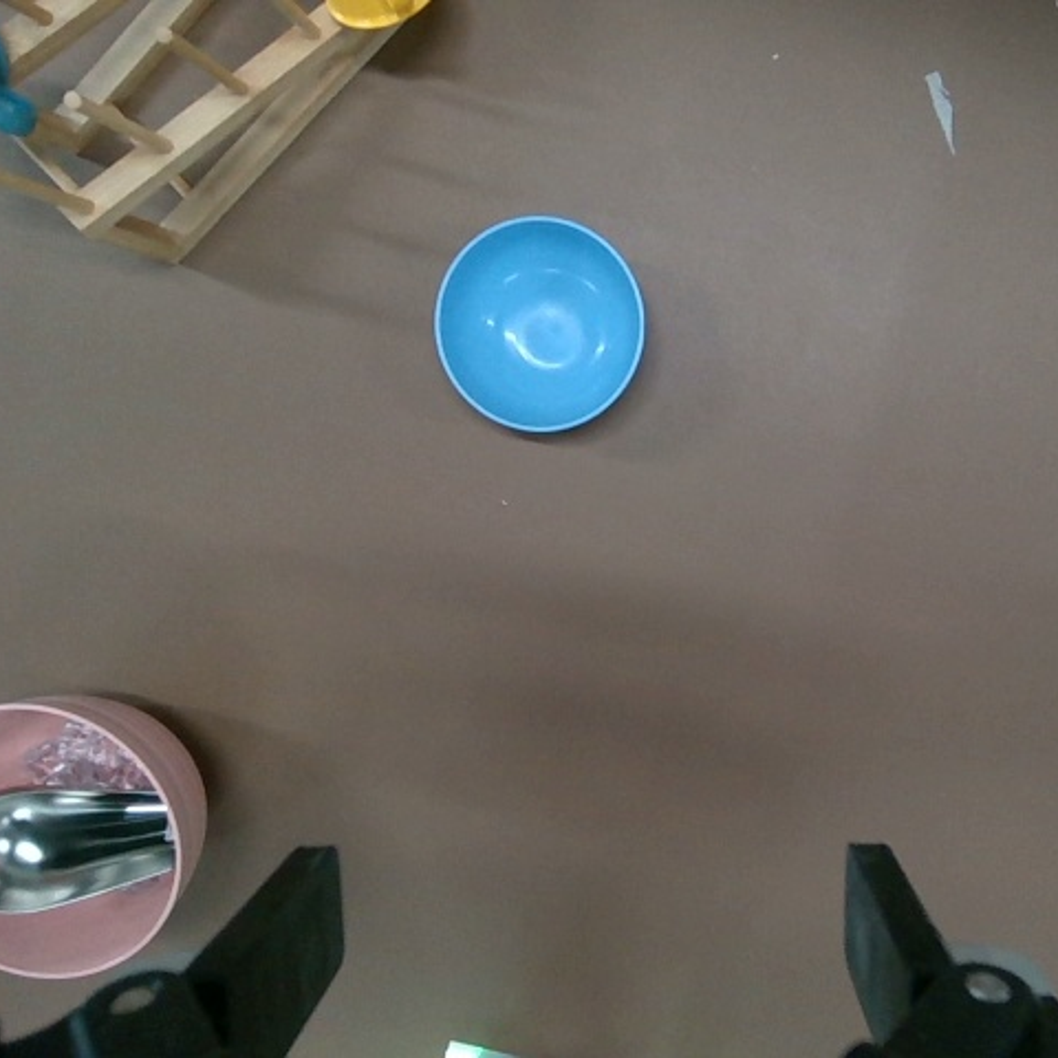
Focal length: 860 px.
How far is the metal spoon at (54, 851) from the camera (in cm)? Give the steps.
Physical size: about 8.0 cm
Edges: (44, 790), (63, 903)
Size in the image = sqrt((63 - 44)^2 + (903 - 790)^2) = 115 px
Depth = focal length * physical size / size in the image = 860 * 8.0 / 115 = 59.8 cm
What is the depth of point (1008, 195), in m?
0.565
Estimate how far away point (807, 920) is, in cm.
64.9
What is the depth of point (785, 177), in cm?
56.9
